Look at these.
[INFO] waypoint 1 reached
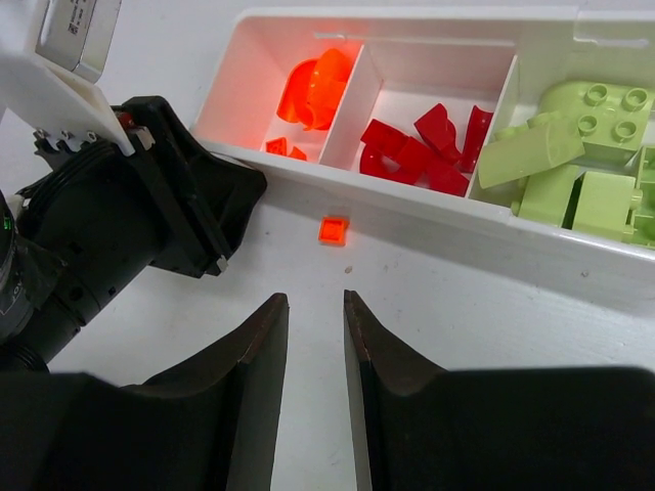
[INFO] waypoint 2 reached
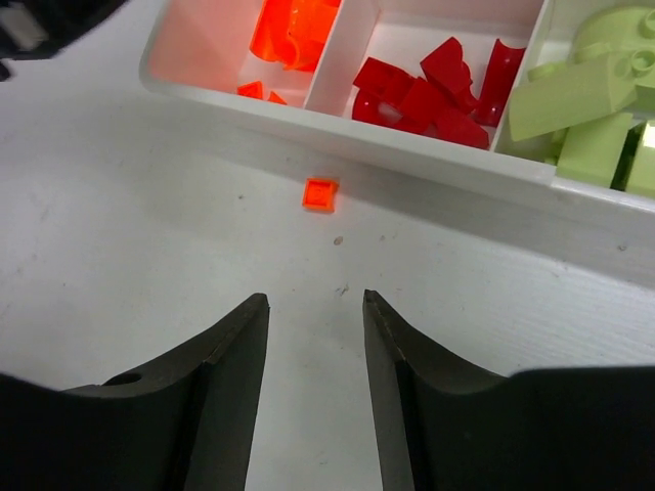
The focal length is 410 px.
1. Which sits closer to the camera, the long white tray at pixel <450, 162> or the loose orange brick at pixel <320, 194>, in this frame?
the long white tray
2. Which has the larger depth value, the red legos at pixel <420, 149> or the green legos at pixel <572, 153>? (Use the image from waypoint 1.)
the red legos
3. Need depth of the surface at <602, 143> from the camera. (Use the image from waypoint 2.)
14.5 centimeters
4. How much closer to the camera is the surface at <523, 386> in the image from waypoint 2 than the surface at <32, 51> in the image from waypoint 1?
10.6 centimeters
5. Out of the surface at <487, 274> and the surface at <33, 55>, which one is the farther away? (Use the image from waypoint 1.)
the surface at <487, 274>
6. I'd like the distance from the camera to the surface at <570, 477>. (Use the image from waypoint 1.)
2.9 centimeters
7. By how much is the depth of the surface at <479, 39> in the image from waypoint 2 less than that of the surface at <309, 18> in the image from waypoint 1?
3.5 centimeters
